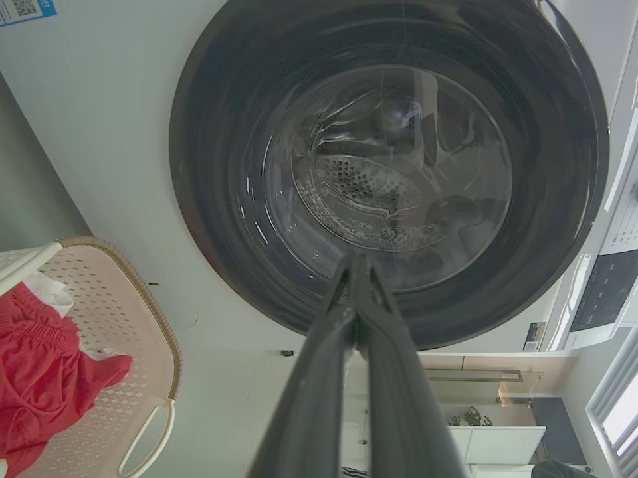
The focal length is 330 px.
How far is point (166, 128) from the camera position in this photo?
382 mm

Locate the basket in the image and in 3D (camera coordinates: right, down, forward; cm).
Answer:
(121,312), at (-26.2, 9.8, 45.2)

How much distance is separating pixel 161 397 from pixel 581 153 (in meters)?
0.64

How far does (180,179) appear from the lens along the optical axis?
381mm

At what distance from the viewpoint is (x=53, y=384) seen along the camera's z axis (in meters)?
0.42

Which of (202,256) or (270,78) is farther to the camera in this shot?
(202,256)

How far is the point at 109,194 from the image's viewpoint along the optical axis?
0.44 m

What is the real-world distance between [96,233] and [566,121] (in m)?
0.58

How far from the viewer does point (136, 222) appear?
0.46 metres

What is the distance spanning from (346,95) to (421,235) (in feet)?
0.68

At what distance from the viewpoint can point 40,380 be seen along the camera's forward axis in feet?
1.33

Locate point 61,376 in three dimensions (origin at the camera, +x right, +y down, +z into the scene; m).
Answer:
(-0.333, 0.179, 0.433)

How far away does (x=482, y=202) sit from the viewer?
373 mm

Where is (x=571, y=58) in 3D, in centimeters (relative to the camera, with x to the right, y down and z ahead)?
(21.1, -15.3, 25.1)

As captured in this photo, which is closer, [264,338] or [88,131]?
[88,131]

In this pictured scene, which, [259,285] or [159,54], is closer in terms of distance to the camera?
[159,54]

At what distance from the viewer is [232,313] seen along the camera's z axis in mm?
524

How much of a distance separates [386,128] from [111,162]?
33.4 cm
